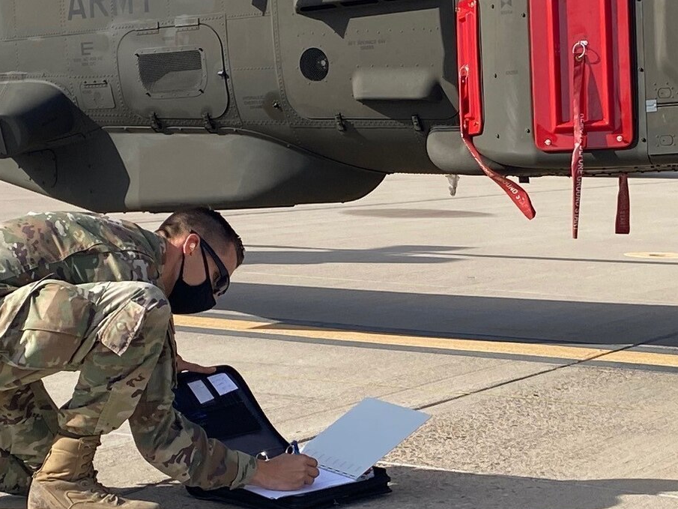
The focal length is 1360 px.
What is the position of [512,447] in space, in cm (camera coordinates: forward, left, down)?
(490, -63, 70)

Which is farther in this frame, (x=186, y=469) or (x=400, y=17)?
(x=400, y=17)

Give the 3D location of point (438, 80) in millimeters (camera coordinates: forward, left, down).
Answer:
(6449, -474, -826)

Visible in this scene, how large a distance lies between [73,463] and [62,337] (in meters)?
0.42

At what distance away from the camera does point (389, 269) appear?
1099 cm

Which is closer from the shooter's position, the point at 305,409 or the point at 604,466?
the point at 604,466

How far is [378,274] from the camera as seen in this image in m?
10.7

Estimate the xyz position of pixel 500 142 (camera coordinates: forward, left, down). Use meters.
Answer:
(6.01, -0.72, -0.50)

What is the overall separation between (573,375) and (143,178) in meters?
2.71

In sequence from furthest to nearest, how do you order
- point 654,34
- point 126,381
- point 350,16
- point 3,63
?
point 3,63, point 350,16, point 654,34, point 126,381

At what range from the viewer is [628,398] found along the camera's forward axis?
5.70 m

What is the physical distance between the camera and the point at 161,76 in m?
7.35

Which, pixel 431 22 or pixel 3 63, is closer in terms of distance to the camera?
pixel 431 22

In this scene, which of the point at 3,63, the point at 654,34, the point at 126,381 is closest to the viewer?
the point at 126,381

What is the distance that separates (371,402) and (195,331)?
11.7 ft

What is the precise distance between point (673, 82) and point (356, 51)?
5.69 feet

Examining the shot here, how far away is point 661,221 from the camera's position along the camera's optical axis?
15.5 m

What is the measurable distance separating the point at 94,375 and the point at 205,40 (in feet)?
11.9

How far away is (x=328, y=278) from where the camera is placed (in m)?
10.5

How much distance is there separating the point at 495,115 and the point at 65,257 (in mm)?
2498

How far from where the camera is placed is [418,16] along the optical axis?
255 inches

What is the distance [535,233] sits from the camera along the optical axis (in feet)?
46.0

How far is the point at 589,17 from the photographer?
5656 mm
